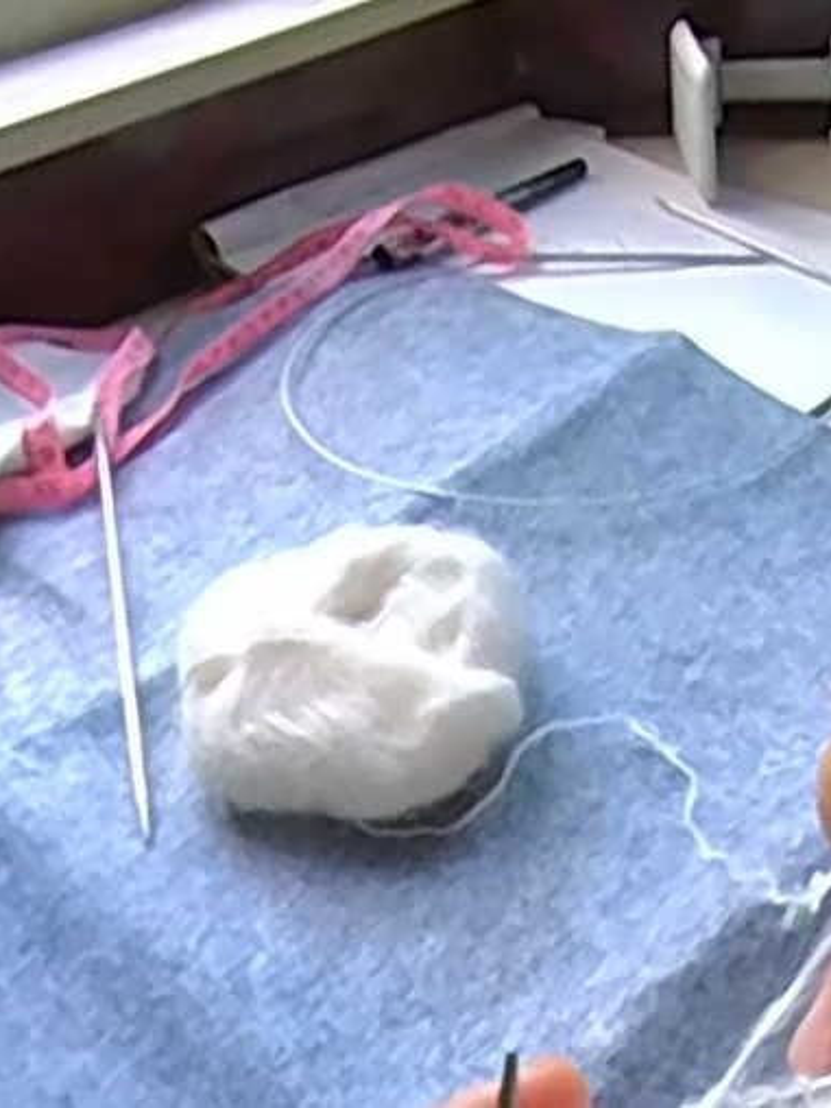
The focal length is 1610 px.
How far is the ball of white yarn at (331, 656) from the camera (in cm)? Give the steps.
Opposite edges: (177, 672), (523, 672)
Real size ≈ 9.9 cm
Size in the image = 523 - 177 = 346 px
Distance = focal length · real size / size in the image = 1610 · 9.9 / 346 = 46.1 cm
